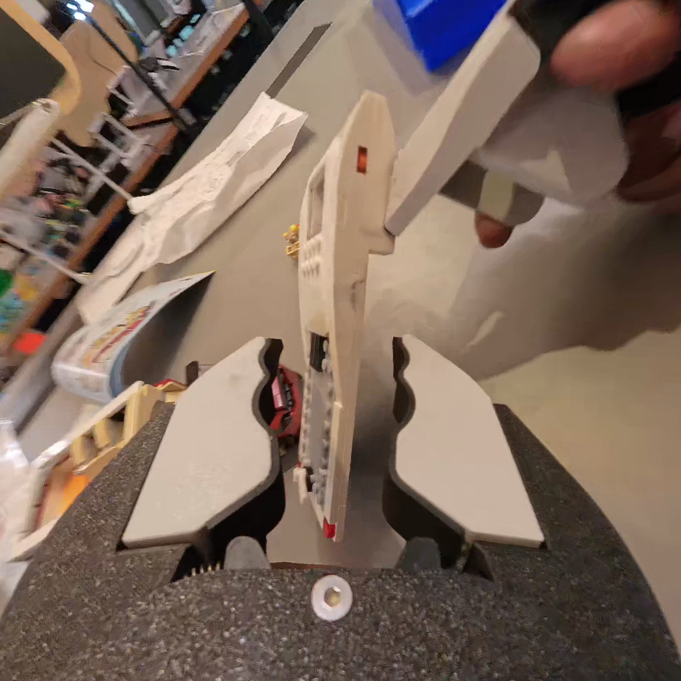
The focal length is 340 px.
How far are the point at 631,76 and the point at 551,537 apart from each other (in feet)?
0.366

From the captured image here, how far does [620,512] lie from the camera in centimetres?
11.8

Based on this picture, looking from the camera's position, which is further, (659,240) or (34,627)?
(659,240)

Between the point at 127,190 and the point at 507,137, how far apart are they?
1736 mm

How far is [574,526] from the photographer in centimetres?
6.1

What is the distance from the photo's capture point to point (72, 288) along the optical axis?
5.169 ft

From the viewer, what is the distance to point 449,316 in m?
0.193

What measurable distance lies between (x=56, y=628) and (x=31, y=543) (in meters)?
0.201

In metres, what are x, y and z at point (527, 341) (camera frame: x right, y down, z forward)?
(0.088, 0.001, 0.164)

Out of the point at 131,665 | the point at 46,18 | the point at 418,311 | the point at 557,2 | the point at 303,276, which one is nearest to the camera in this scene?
the point at 131,665

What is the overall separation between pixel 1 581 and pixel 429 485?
454 mm

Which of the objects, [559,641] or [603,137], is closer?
[559,641]

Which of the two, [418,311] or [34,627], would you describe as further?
[418,311]

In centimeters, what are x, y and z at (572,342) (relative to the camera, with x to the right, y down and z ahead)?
(10.3, 0.2, 15.4)

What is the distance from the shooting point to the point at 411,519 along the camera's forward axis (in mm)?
68

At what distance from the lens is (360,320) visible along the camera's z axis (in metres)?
0.119

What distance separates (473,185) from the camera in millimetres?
142

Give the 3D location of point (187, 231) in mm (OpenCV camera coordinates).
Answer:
(-174, -122, 395)

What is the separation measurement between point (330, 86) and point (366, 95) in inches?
14.96

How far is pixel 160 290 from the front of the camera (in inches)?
14.64

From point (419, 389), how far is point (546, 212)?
0.510 ft

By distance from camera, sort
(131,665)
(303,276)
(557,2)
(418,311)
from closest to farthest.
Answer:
(131,665), (557,2), (303,276), (418,311)

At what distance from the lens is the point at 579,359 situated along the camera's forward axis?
0.489 ft
